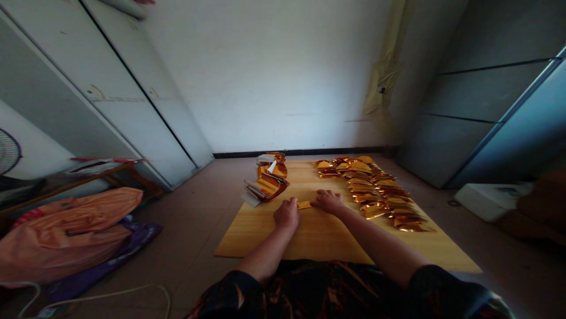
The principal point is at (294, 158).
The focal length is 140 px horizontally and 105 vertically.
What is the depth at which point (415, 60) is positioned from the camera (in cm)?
118.8

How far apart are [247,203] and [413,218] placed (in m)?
0.535

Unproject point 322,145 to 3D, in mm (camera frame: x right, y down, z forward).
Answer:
(391, -231, 1924)

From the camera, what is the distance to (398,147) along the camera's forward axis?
164.5cm

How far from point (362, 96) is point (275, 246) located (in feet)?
5.926

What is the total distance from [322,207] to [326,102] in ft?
5.205

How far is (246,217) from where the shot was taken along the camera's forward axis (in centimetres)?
46.1

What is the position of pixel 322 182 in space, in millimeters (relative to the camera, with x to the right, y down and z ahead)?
(121, 141, 599)

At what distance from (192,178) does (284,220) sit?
69.99 inches

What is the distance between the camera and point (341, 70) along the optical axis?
140.5 cm

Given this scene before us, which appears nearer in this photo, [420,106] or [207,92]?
[420,106]

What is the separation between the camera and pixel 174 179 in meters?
1.436

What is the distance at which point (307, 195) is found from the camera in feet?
1.757

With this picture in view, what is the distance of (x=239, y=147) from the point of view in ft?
6.462

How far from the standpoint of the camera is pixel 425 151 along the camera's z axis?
50.31 inches

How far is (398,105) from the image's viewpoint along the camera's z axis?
4.601 feet

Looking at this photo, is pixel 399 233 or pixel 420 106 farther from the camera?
pixel 420 106

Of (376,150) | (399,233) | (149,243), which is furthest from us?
(376,150)

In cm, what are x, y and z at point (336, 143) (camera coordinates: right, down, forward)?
(58.1, -24.5, 188.7)

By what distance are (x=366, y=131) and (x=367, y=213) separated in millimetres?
1627

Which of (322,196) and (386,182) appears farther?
(386,182)

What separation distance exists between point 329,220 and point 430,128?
4.638 feet

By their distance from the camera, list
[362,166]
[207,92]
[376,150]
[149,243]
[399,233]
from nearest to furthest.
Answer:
[399,233] < [362,166] < [149,243] < [207,92] < [376,150]
